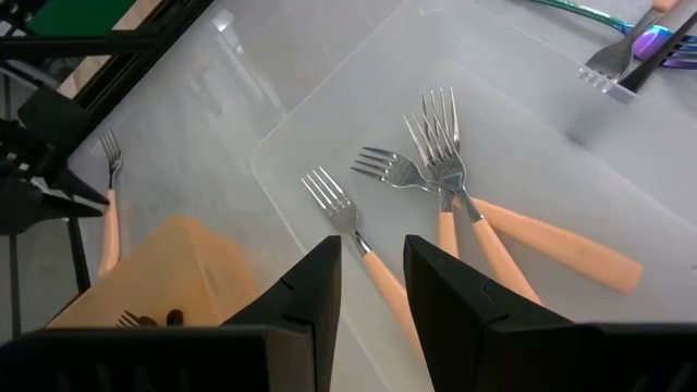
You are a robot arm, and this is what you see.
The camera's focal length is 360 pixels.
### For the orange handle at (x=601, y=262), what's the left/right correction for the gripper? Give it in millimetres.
Roughly 132 mm to the right for the orange handle at (x=601, y=262).

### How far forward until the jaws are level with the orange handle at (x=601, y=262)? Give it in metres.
Roughly 0.08 m ahead of the tips.

